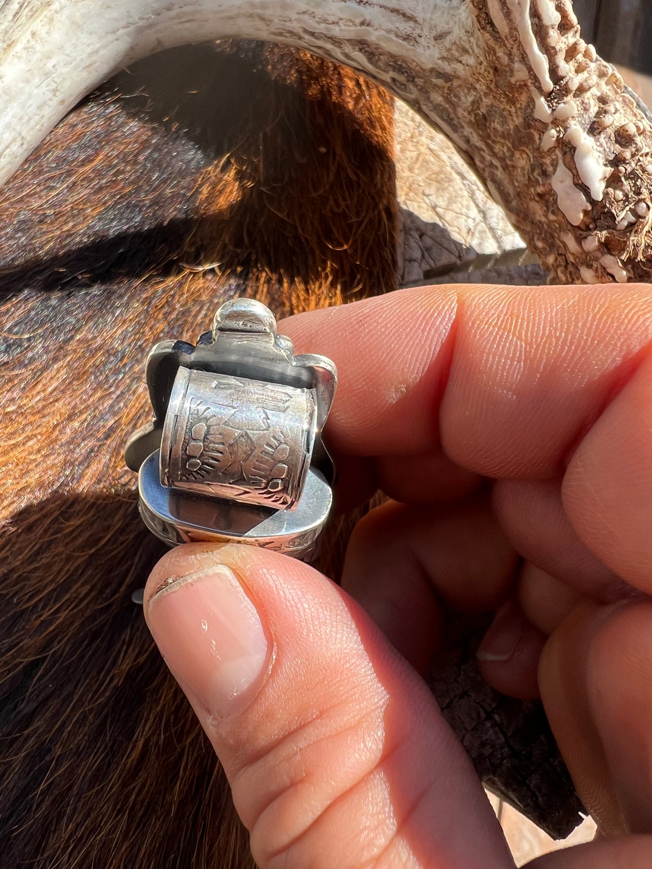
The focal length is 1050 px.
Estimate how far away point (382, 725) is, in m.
0.12
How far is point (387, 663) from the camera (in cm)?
12.3
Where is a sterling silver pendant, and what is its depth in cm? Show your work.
Position in the image: (237, 437)
Endpoints: (237, 299), (239, 541)
Apparent span = √((239 − 237)² + (541 − 299)²) = 242 px
Physical span ≈ 2.7 cm
Distance = focal length × physical span ÷ apparent span = 1050 × 2.7 ÷ 242 = 11.7 cm
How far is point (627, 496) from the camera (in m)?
0.12
